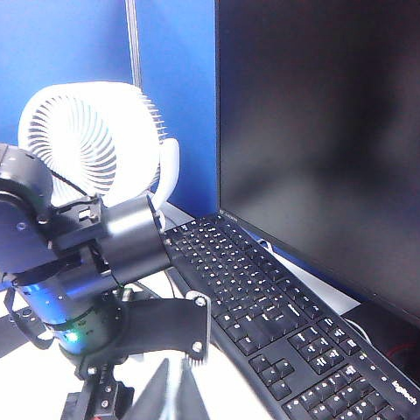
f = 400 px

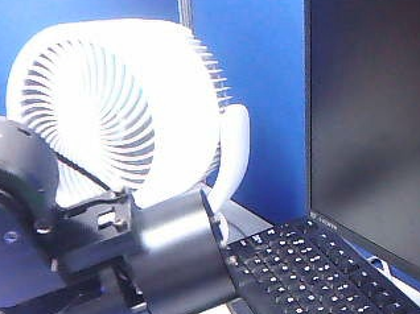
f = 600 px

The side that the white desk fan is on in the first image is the left.
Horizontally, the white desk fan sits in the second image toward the left.
